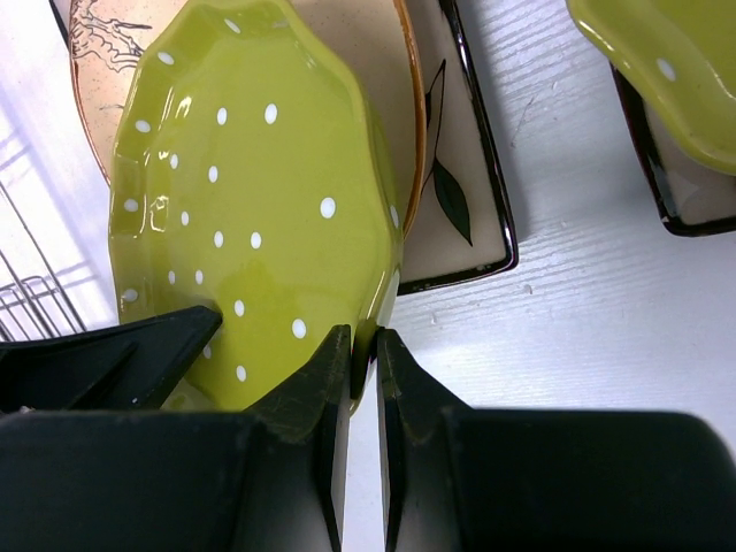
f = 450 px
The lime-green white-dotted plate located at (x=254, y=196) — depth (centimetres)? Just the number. 18.9
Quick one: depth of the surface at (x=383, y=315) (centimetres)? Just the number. 14.7
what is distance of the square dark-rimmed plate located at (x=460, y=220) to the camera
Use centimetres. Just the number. 19.7
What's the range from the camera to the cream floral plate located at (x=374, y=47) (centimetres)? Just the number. 17.2
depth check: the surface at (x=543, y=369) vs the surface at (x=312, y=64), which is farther surface at (x=543, y=369)
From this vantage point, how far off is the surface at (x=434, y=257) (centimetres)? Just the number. 20.9
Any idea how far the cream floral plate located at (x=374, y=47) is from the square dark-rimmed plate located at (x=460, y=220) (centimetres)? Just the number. 7.8
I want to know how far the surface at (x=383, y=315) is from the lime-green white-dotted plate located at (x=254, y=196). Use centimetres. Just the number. 8.1
